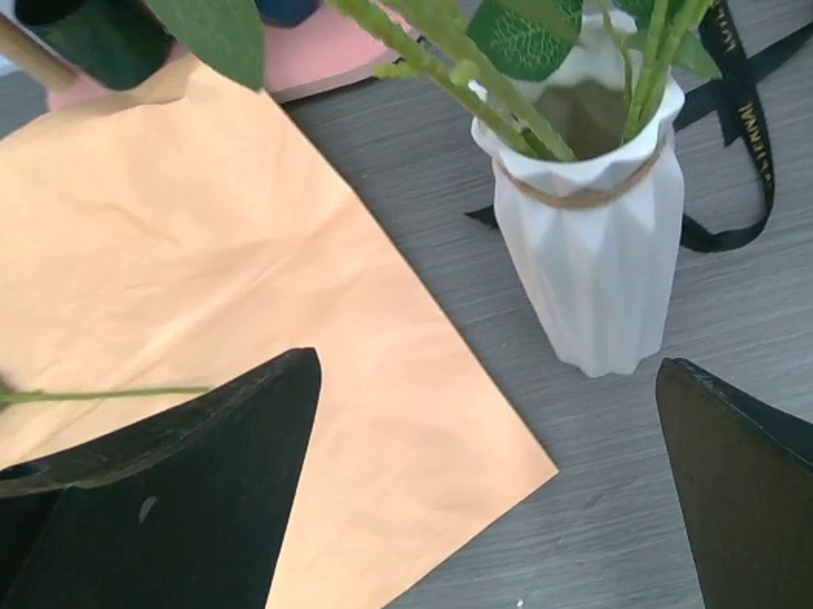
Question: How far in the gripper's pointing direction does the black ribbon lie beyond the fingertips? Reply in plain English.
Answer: Projected onto the approach axis, the distance from the fingertips to the black ribbon comes to 326 mm.

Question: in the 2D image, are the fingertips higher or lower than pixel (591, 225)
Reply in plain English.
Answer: In the 2D image, the fingertips appear lower than pixel (591, 225).

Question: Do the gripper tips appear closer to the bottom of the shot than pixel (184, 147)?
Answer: Yes.

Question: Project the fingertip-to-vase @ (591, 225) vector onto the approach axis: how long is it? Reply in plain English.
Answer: To be level with the vase @ (591, 225), the gripper must still advance 76 mm.

